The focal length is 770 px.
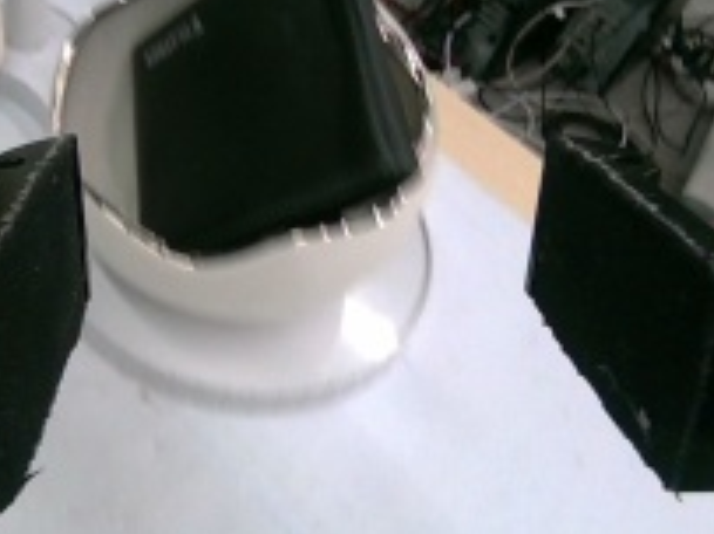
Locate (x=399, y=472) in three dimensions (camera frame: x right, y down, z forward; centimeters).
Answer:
(1.4, 7.5, 28.7)

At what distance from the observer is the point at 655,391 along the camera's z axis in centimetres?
9.1

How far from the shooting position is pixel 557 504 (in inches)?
11.89

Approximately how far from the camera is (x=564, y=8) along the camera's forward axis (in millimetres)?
1556

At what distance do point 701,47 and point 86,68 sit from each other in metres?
1.885

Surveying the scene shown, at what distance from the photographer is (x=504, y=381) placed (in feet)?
1.081

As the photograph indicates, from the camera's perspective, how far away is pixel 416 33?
5.263 feet

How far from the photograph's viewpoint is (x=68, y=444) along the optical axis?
0.250 meters

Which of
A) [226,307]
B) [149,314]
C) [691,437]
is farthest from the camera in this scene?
[149,314]

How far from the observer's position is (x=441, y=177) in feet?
1.305

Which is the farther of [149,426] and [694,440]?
[149,426]

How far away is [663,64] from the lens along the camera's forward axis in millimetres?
1877

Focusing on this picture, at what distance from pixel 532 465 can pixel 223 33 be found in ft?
0.652

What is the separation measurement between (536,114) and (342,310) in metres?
1.383

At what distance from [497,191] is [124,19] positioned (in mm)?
219

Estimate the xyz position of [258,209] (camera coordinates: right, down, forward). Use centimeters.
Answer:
(-2.9, -1.7, 22.2)

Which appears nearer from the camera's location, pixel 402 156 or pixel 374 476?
pixel 402 156

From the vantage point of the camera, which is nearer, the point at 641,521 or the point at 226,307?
the point at 226,307

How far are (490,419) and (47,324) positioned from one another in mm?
250

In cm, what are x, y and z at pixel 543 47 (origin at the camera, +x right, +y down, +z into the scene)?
(38.3, -46.1, 164.4)

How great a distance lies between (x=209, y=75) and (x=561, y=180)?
0.561 feet

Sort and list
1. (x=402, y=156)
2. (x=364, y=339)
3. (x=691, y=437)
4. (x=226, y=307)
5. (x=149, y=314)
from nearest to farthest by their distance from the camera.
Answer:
1. (x=691, y=437)
2. (x=402, y=156)
3. (x=226, y=307)
4. (x=149, y=314)
5. (x=364, y=339)

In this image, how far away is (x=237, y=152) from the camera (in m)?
0.234
